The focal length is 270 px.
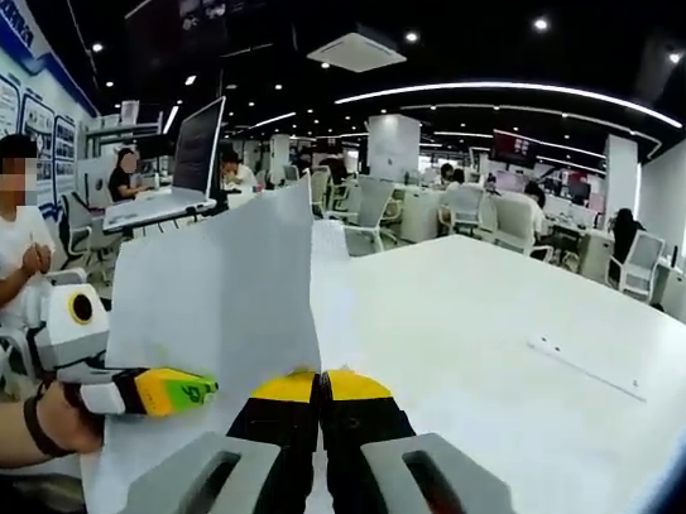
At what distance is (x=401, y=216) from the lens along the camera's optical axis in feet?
12.574

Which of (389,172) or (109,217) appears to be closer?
(109,217)

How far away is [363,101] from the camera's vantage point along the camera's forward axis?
466.3 cm

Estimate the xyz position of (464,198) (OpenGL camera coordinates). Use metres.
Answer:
(1.647, 0.769, -3.271)

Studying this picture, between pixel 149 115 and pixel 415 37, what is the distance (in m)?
4.423

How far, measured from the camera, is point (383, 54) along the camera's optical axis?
8.405 feet

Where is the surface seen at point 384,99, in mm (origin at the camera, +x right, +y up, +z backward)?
(889, 3122, -4585)

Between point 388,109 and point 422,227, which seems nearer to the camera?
point 422,227

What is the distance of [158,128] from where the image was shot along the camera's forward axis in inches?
130.22

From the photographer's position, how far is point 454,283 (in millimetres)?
557

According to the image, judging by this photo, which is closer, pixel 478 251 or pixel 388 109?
pixel 478 251

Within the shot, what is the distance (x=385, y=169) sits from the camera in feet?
16.348

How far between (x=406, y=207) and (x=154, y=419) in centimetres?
379.4

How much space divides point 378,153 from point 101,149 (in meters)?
5.993

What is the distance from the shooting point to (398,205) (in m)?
3.752

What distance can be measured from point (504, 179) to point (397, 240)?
182.8 centimetres

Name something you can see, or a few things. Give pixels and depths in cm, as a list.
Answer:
- table [509,325]: 39.2 cm

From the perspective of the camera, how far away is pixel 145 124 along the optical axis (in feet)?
10.107
